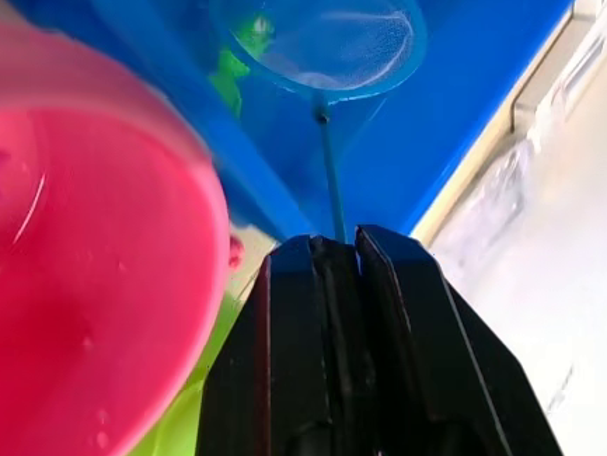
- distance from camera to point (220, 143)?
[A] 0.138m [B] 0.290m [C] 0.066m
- A
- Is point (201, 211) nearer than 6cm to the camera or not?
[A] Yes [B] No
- B
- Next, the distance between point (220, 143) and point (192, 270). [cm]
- 3.2cm
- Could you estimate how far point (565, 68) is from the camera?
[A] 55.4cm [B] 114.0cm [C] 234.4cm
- A
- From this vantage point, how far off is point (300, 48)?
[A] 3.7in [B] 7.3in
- B
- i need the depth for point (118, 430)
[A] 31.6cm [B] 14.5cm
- B
